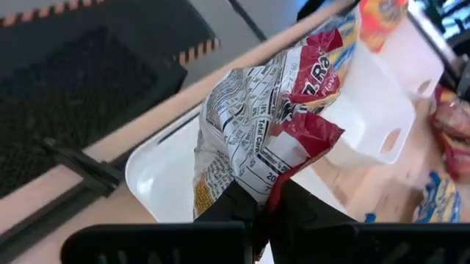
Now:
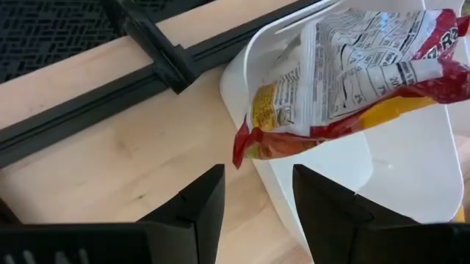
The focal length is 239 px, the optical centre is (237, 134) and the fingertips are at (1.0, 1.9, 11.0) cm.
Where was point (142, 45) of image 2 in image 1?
[72, 169]
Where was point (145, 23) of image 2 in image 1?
[73, 154]
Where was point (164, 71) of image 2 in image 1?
[93, 183]
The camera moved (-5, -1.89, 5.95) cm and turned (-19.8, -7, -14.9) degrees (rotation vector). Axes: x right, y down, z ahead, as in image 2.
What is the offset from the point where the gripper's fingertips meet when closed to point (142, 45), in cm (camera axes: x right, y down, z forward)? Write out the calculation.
Match in image 1: (72, 169)
Lens distortion: small, but the shift is too small to rely on once the turn is undone
Depth ≈ 15.3 cm
Right of the camera ≈ -6.2 cm
Down from the camera ≈ -5.8 cm
Offset = (right, down, depth) − fingertips = (-6.2, -5.8, 15.3) − (1.0, 1.9, 11.0) = (-7.2, -7.7, 4.3) cm
Between the fingers? no
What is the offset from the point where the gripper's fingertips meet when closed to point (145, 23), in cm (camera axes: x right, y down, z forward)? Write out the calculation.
Match in image 1: (73, 154)
Lens distortion: small, but the shift is too small to rely on once the turn is undone
Depth ≈ 14.4 cm
Right of the camera = (x − centre x) × depth / focal length = (145 − 237) × 14.4 / 239 = -5.5 cm
Down from the camera = (y − centre y) × depth / focal length = (23 − 134) × 14.4 / 239 = -6.7 cm
Offset = (right, down, depth) − fingertips = (-5.5, -6.7, 14.4) − (1.0, 1.9, 11.0) = (-6.5, -8.6, 3.4) cm
Between the fingers? no
